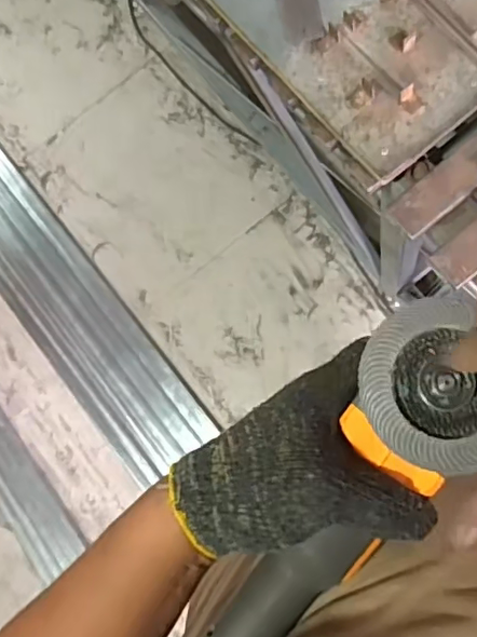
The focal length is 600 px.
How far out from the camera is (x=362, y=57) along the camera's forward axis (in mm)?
688

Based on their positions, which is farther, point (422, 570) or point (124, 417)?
point (124, 417)

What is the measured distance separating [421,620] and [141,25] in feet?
5.883

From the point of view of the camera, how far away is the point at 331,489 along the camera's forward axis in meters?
0.299

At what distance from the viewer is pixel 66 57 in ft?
5.818

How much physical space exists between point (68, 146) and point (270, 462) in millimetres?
1640

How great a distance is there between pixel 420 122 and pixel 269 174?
0.969m

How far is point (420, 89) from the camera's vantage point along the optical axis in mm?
668

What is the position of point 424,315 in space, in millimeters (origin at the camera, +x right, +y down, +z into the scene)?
(100, -2, 310)

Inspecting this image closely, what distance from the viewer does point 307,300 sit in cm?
155.8

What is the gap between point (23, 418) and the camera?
168.5cm

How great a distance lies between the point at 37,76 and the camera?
1.784 metres

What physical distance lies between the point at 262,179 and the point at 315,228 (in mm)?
199

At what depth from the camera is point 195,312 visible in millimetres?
1622

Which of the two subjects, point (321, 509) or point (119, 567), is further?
point (119, 567)

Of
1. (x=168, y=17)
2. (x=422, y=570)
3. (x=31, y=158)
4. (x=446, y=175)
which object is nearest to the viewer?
(x=422, y=570)

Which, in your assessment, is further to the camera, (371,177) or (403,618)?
(371,177)

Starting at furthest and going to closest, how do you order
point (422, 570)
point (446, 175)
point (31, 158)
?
1. point (31, 158)
2. point (446, 175)
3. point (422, 570)

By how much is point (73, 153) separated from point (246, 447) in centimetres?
160.9

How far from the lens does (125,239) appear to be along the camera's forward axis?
168.6 centimetres

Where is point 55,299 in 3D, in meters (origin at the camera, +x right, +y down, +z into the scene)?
(-0.483, -0.057, 1.690)

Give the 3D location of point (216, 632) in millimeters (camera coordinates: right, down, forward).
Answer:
(-10, 177, 355)

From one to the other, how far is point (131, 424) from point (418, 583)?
4.293 feet
